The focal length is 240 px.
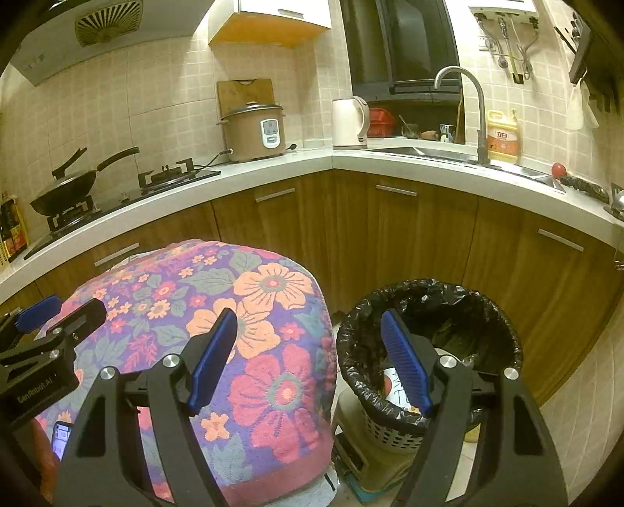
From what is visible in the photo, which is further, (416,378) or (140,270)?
(140,270)

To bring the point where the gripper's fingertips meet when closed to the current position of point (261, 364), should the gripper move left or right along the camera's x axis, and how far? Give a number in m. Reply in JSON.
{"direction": "left", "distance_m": 0.050}

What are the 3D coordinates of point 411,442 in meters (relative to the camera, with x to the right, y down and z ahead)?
(0.146, 0.277, 0.246)

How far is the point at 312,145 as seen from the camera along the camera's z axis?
4.331 feet

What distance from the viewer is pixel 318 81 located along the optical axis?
107.7 cm

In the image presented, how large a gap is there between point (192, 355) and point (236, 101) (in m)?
1.294

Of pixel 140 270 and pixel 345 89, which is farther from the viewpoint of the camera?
pixel 345 89

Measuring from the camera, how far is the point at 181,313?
28.6 centimetres

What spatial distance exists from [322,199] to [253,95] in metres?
0.757

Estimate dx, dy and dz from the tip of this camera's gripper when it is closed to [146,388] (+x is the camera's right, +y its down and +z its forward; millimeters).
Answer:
(-55, 7, -75)

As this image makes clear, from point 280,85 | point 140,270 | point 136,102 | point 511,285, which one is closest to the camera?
point 140,270

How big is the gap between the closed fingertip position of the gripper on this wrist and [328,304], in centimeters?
100.7

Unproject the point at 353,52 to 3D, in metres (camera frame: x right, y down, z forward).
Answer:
(0.277, -1.305, 1.144)

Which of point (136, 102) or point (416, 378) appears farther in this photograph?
point (136, 102)

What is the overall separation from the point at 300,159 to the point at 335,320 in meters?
0.801

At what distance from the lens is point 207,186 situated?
1.884ft

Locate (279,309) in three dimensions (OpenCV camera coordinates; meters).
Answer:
(-0.038, 0.068, 0.282)

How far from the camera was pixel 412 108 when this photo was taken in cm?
104.8

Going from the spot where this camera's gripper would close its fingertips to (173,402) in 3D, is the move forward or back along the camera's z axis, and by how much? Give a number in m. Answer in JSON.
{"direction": "back", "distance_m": 0.079}

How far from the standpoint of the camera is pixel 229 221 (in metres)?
0.661

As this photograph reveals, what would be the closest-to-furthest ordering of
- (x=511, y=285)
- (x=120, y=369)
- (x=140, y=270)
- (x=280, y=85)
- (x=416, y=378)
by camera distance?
(x=416, y=378) → (x=120, y=369) → (x=140, y=270) → (x=511, y=285) → (x=280, y=85)

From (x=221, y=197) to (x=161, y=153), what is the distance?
24.47 inches

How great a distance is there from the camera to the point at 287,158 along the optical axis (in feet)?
2.752

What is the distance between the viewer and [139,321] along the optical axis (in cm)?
27.4

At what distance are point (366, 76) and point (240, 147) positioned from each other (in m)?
0.983

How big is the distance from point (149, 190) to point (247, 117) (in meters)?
0.466

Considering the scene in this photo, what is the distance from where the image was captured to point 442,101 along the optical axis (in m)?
0.883
